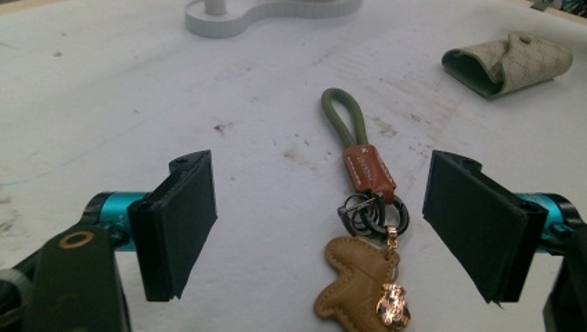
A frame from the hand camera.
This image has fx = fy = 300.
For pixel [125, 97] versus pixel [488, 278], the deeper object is pixel [125, 97].
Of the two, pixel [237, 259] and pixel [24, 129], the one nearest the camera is pixel [237, 259].
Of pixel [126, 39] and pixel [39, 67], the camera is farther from pixel [126, 39].
